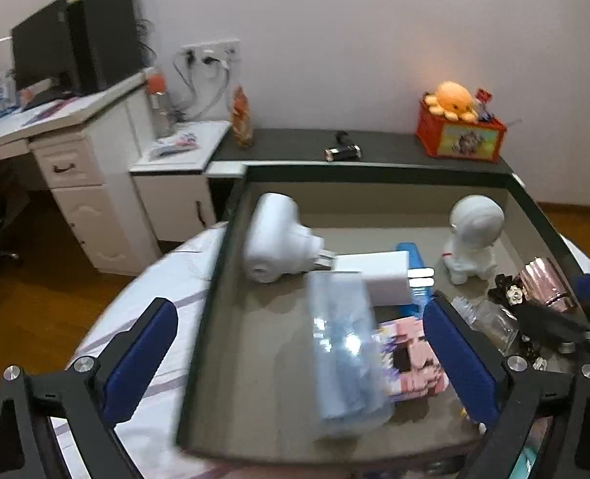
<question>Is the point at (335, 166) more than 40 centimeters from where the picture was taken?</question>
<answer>nope</answer>
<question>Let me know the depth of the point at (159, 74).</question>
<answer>99.1 centimeters, roughly.</answer>
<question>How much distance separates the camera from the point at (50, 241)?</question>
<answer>About 129.8 centimeters from the camera.</answer>
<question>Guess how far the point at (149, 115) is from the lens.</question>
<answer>Maybe 102.7 centimeters.</answer>
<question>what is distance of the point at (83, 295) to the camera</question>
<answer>I'd estimate 106.8 centimeters.</answer>
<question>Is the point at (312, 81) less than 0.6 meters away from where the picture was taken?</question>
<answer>nope</answer>
